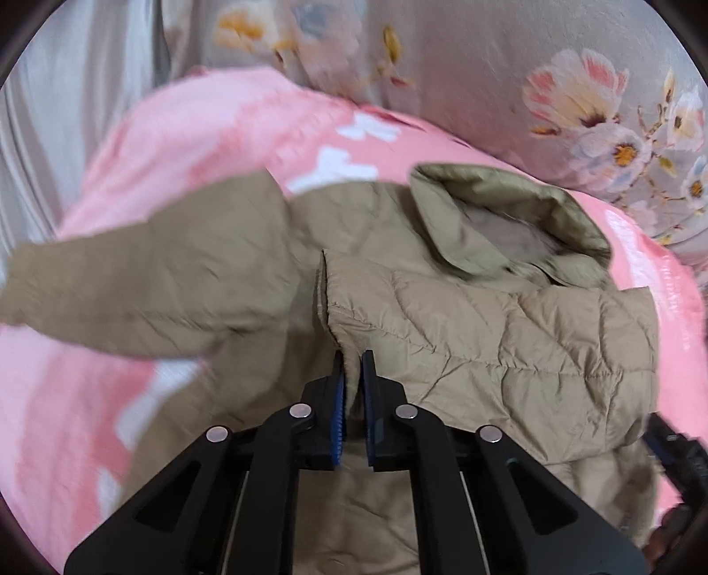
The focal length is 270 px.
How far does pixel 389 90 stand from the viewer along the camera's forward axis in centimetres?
39.1

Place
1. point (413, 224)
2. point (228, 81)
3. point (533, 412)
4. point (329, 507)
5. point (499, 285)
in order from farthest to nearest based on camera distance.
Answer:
point (228, 81)
point (413, 224)
point (499, 285)
point (533, 412)
point (329, 507)

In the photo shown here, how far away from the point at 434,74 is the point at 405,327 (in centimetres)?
42.2

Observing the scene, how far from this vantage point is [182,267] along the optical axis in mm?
172

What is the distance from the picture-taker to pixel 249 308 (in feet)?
0.558

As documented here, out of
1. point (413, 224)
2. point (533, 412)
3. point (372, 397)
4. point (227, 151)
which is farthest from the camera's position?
point (227, 151)

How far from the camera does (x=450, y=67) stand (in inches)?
11.90

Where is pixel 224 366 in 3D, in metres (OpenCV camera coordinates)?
(-0.080, 0.049, 0.150)

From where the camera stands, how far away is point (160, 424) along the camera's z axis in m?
0.117

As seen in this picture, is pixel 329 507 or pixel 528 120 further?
pixel 528 120

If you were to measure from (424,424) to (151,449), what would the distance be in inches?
6.11

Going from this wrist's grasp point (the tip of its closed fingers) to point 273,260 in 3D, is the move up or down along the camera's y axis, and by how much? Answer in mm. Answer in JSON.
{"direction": "up", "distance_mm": 54}

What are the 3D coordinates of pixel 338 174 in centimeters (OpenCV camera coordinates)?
(-1.9, -14.4, 32.5)

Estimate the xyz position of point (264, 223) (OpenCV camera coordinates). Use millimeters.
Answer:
(-71, -51, 204)

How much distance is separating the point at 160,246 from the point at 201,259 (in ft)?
0.165

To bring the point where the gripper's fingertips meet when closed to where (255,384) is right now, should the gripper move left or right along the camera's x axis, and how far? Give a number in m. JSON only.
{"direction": "left", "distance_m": 0.057}

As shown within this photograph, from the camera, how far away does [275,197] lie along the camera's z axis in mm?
222

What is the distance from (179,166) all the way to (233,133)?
85 mm

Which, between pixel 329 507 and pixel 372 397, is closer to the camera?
pixel 372 397

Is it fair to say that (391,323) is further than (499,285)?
No

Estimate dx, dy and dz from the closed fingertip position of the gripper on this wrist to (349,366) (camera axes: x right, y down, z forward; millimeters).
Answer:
(-2, -3, -25)

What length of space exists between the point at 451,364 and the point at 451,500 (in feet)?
0.380

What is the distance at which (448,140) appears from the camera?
420mm

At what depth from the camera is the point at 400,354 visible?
0.474ft

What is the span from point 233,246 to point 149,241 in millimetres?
95

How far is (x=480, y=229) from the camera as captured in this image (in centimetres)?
28.0

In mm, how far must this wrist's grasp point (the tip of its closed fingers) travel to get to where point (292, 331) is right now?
53
